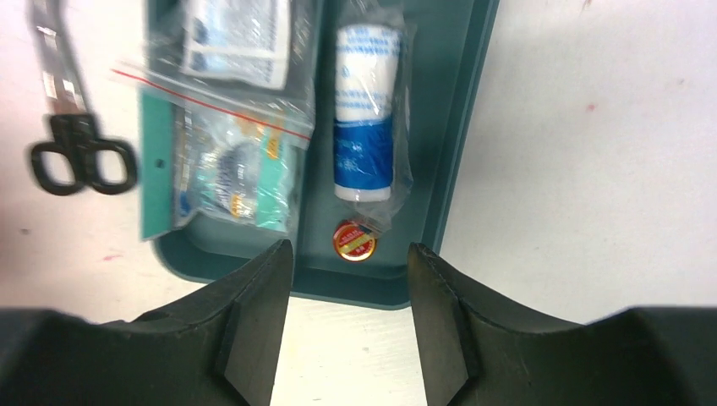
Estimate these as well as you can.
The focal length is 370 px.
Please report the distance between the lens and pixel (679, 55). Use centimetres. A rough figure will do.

19 centimetres or so.

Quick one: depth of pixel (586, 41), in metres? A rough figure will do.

Approximately 0.19 metres.

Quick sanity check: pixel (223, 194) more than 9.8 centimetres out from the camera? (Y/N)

Y

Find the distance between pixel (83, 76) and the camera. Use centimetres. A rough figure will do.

Approximately 20 centimetres.

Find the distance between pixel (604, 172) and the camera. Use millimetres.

The depth is 210 millimetres.

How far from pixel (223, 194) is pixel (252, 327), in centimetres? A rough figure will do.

Around 13 centimetres, point to point.

